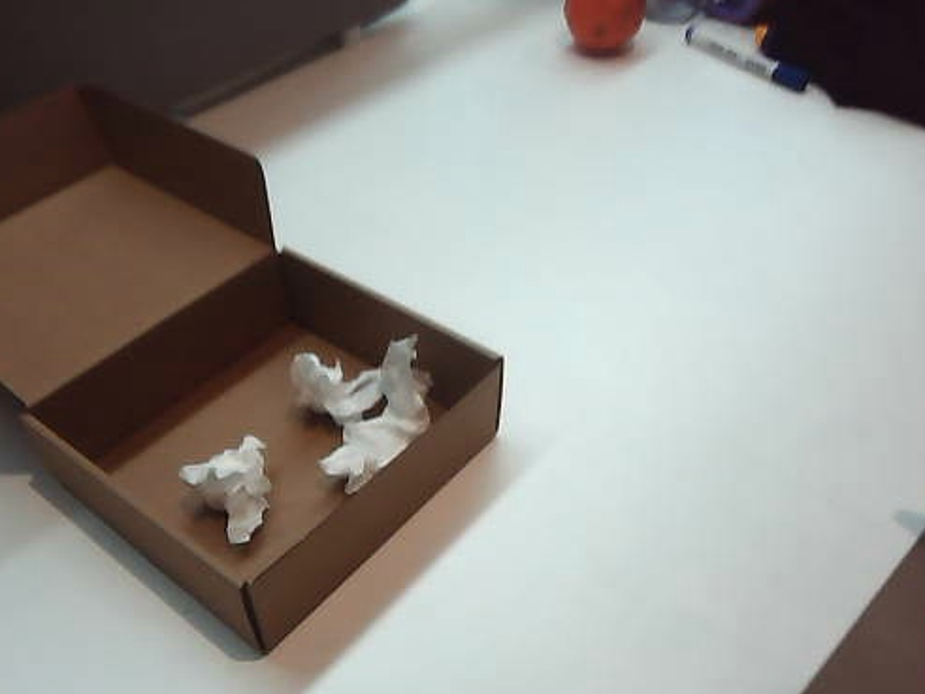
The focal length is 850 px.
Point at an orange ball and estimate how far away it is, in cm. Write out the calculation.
Pixel: (601, 17)
Edge pixels: (566, 21), (641, 21)
Span in pixels = 641 - 566 = 75 px
True span ≈ 7.3 cm
Depth = focal length * true span / span in pixels = 850 * 7.3 / 75 = 82.7 cm
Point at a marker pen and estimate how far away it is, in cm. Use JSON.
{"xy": [746, 55], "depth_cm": 84.9}
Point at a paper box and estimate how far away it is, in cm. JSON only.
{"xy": [338, 570], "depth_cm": 45.2}
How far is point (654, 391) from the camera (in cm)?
55.1
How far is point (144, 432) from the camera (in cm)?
54.5
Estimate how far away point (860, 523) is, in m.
0.475
